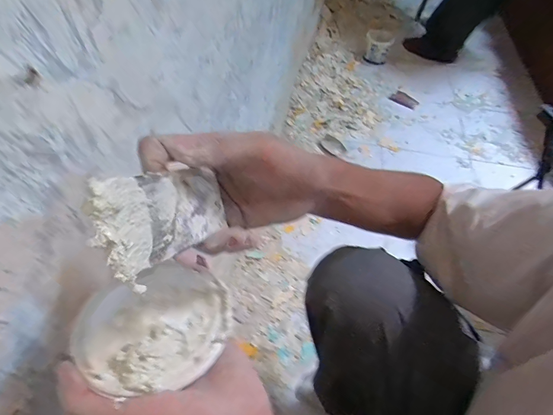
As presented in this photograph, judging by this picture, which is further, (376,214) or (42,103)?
(376,214)

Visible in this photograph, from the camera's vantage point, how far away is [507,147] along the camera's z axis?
4.367 ft

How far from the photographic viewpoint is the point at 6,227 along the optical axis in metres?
0.218

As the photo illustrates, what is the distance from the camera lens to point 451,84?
1.537 meters

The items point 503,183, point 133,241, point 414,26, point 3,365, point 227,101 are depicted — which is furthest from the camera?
point 414,26

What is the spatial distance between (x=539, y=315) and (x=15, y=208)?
0.377 meters

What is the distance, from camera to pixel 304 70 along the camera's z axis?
1358mm

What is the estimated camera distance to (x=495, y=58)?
170.0cm

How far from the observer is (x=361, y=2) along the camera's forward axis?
1921 mm

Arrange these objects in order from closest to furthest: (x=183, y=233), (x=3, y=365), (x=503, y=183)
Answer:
(x=183, y=233) < (x=3, y=365) < (x=503, y=183)

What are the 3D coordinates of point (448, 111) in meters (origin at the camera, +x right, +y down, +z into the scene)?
(0.706, -0.393, 1.444)

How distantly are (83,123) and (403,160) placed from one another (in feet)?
3.805

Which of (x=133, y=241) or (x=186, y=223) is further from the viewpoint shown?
(x=186, y=223)

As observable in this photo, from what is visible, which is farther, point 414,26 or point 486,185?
point 414,26

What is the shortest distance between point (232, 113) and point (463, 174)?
3.119ft

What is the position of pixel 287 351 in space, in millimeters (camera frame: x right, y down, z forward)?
(24, 325, 792)

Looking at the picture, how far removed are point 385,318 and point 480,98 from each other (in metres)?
1.511

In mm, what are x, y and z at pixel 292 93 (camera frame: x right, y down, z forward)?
(57, -409, 1268)

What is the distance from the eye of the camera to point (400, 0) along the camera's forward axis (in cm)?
191.4

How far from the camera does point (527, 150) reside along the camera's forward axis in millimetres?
1354

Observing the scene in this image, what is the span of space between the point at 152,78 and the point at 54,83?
5.19 inches

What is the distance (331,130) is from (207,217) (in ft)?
3.521

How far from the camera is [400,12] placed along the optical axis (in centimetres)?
190.1
